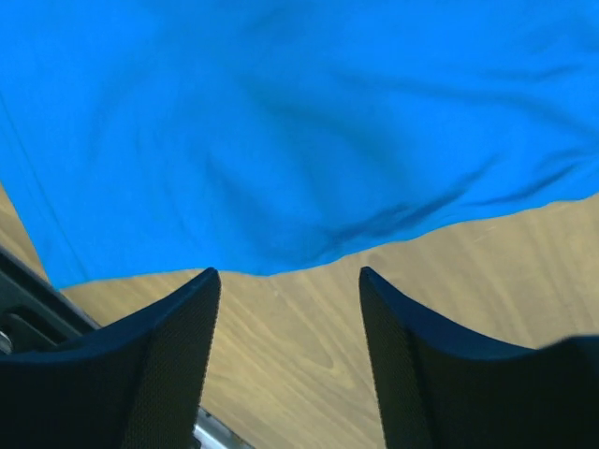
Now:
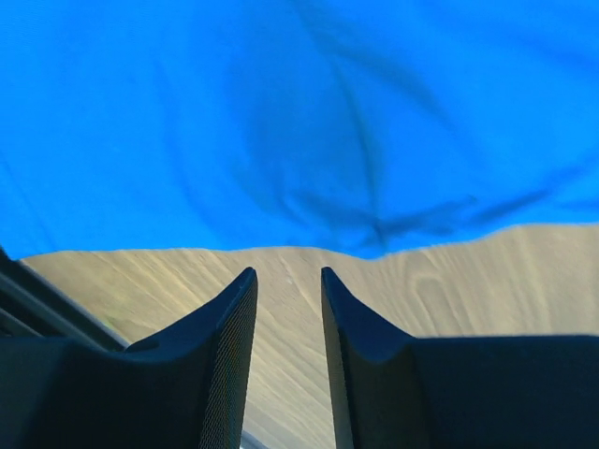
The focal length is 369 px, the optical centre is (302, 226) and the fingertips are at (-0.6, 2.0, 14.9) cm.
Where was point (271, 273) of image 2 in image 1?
[261, 289]
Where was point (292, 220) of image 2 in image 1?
[266, 239]
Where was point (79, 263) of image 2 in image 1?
[107, 293]
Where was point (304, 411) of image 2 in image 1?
[316, 429]
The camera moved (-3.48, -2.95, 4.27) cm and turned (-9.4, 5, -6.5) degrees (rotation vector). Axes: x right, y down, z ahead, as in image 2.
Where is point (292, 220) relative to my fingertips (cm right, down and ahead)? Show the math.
In image 1: (266, 239)
Lens distortion: small
Without the rotation = (266, 239) rotated by (9.4, -5, 6.5) degrees = (235, 172)
Disparity in x = 235 - 292 = -57 px
Pixels from centre = 235 - 302 = -67 px
Depth = (focal length × move right - pixels from centre × move ahead) / disparity = (369 × (-3.48) - (-67) × 4.27) / (-57) = (-1284.12 - (-286.09)) / (-57) = -998.03 / (-57) = 17.5 cm
Right of the camera = (x - centre x) × depth / focal length = (292 - 302) × 17.5 / 369 = -0.5 cm
Down from the camera = (y - centre y) × depth / focal length = (220 - 226) × 17.5 / 369 = -0.3 cm
From the fingertips = (right, down, depth) - fingertips = (-0.5, -0.3, 17.5) - (-0.6, 2.0, 14.9) = (0.1, -2.3, 2.6) cm
Between the fingers? no
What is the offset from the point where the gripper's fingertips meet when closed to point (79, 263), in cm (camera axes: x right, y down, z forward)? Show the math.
In image 1: (107, 293)
Lens distortion: small
Without the rotation = (107, 293) rotated by (9.4, -5, 6.5) degrees = (63, 209)
Disparity in y = 209 - 263 = -54 px
Pixels from centre = 209 - 226 = -17 px
Depth = (focal length × move down - pixels from centre × move ahead) / disparity = (369 × (-2.95) - (-17) × 4.27) / (-54) = (-1088.55 - (-72.59)) / (-54) = -1015.96 / (-54) = 18.8 cm
Right of the camera ≈ -11.5 cm
Down from the camera ≈ 1.9 cm
From the fingertips = (right, down, depth) - fingertips = (-11.5, 1.9, 18.8) - (-0.6, 2.0, 14.9) = (-10.9, -0.1, 3.9) cm
Between the fingers? no
